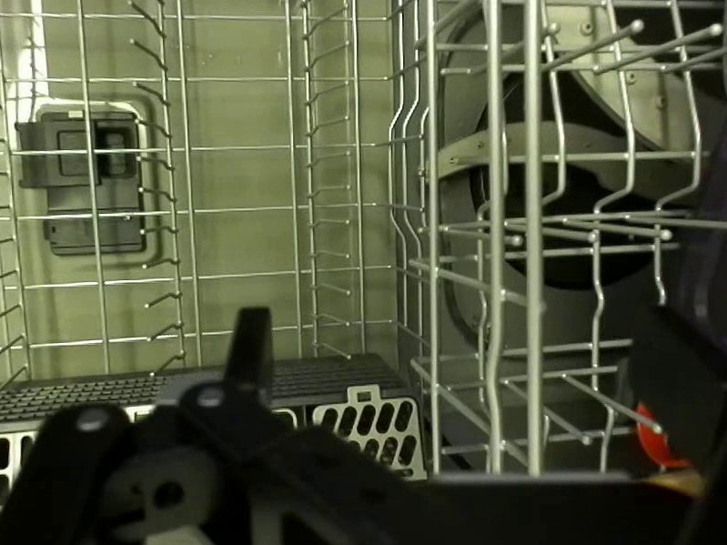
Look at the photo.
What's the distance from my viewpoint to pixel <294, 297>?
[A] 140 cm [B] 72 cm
[B]
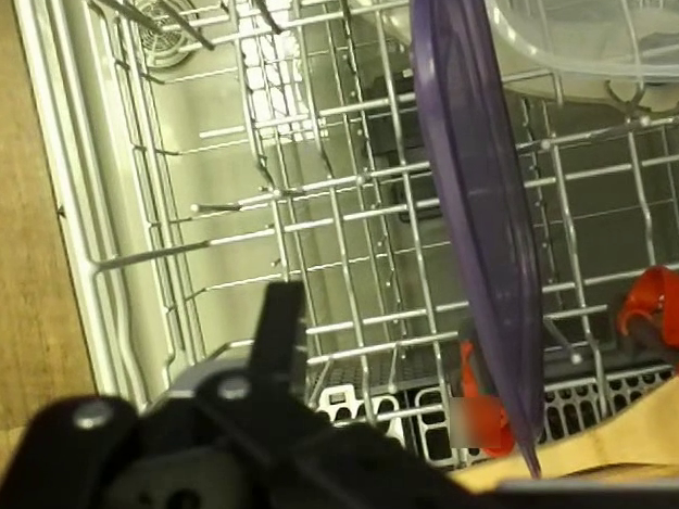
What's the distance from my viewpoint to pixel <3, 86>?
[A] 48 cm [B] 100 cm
[B]
